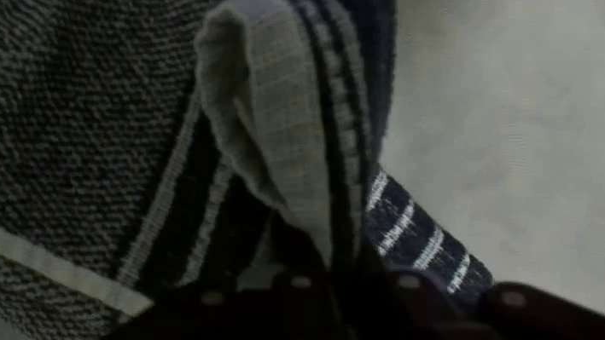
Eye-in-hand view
Using depth, how far is pixel (549, 233) from the hem @ (292, 111)?
9.9 inches
Check whether the distance from the camera to the hem @ (292, 111) is below 4 inches.
no
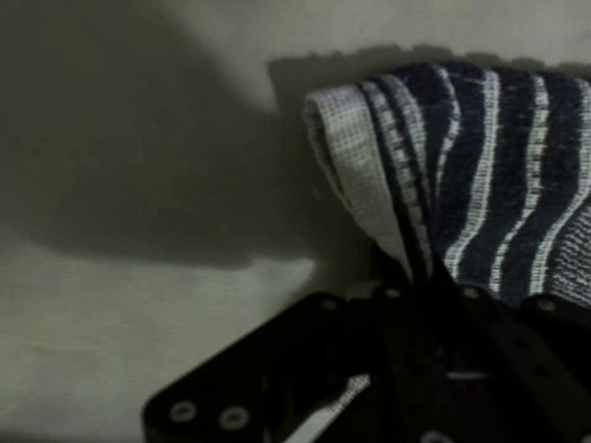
Using depth, how far is the pale hem @ (362, 166) from pixel (550, 273)?
3.9 inches
Check whether the distance from the camera to pixel (10, 164) is below 10 inches.
yes
